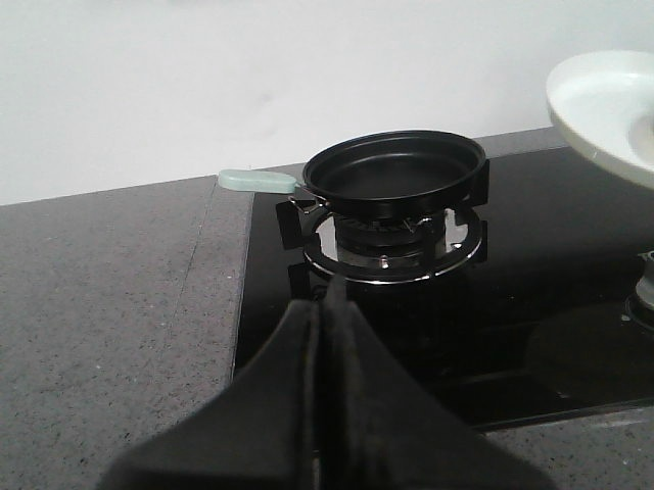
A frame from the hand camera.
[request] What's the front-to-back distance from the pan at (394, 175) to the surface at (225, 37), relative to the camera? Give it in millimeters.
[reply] Around 153 mm
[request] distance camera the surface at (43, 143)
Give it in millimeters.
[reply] Around 708 mm
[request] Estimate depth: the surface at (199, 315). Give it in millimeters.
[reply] Around 440 mm
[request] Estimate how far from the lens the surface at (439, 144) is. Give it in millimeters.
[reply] Around 512 mm
